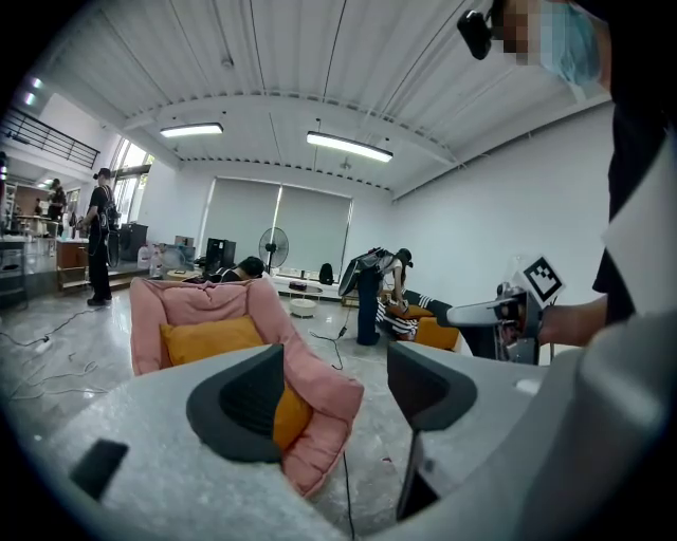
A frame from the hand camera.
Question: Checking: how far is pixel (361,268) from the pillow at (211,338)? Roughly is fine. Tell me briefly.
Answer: I'd say 5 feet.

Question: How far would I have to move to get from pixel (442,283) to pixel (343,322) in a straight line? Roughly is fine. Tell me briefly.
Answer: approx 6 feet

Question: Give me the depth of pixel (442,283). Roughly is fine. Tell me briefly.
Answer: Around 7 feet.

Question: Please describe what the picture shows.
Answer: The picture shows a wide-angle view past gripper jaws of a bright, white-walled room with a pink padded chair holding mustard-yellow cushioning, while several people stand or work around the space.

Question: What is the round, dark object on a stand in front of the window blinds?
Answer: An electric fan.

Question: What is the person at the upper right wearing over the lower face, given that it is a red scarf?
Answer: A light blue face mask, not a red scarf.

